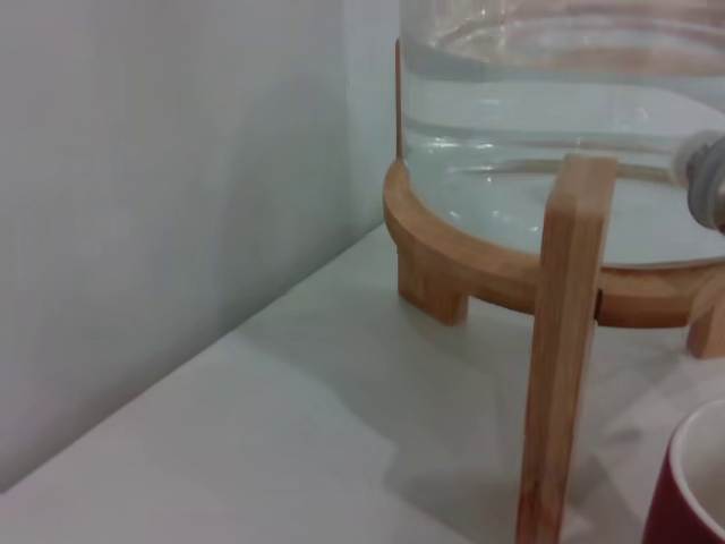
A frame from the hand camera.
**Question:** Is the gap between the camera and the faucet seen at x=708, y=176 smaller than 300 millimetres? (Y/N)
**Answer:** Y

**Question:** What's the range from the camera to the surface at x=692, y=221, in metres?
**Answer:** Somewhere near 0.205 metres.

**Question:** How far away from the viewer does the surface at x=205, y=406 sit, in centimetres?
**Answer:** Somewhere near 31.4 centimetres.

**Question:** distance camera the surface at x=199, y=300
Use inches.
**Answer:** Around 13.6 inches.

